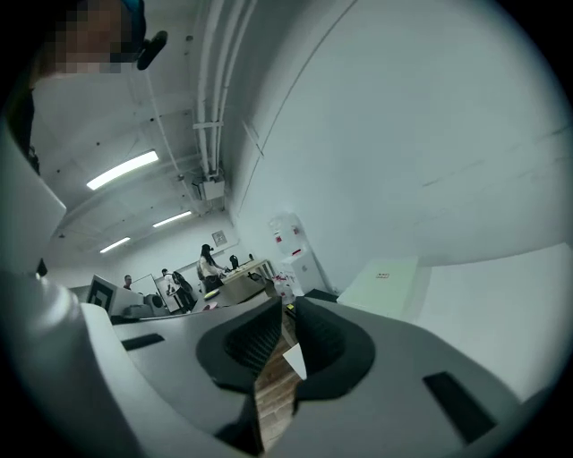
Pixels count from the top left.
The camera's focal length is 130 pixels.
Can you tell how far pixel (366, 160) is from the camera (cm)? ~64.2 cm.
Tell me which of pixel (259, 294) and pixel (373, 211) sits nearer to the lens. Pixel (373, 211).
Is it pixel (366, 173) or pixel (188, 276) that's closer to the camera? Pixel (366, 173).
